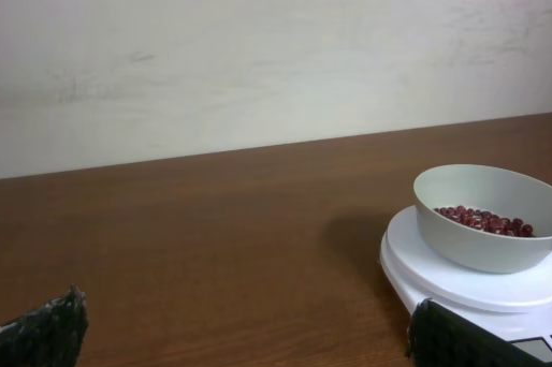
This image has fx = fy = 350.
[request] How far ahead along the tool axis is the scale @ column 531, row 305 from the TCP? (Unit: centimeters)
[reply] 12.5 centimeters.
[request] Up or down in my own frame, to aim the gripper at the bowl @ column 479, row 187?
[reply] Down.
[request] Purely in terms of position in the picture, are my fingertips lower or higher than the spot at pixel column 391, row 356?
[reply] Higher.
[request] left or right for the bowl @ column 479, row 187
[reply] Right.
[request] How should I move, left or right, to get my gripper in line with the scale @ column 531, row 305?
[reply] Right.
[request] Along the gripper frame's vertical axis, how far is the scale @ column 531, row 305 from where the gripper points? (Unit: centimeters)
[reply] Down: 11.7 centimeters.
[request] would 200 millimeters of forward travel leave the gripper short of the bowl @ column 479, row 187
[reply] Yes.
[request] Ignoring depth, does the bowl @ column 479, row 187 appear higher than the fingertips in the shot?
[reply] Yes.
